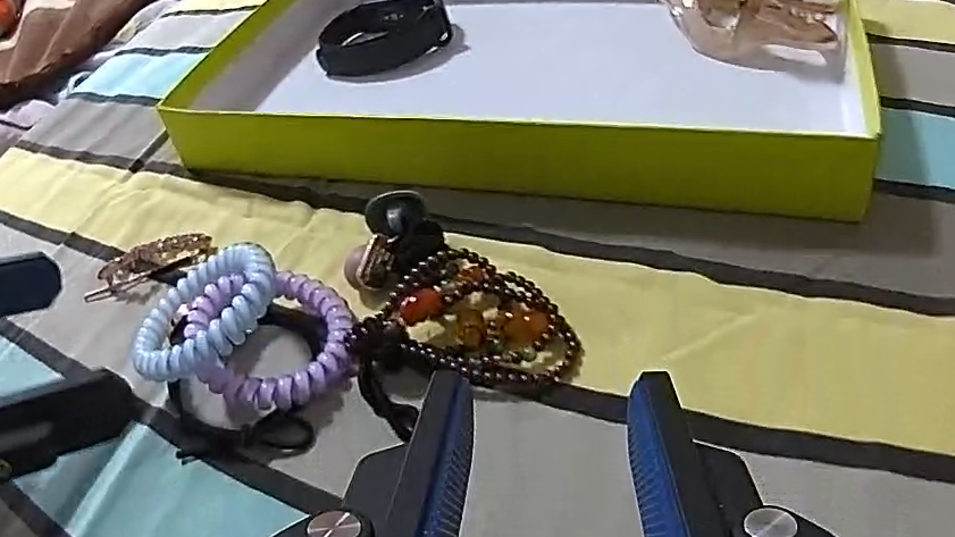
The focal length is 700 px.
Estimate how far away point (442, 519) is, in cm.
8.5
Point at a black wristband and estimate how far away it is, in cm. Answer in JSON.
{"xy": [369, 49], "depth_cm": 30.2}
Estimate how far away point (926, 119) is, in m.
0.239
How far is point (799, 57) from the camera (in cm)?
27.7
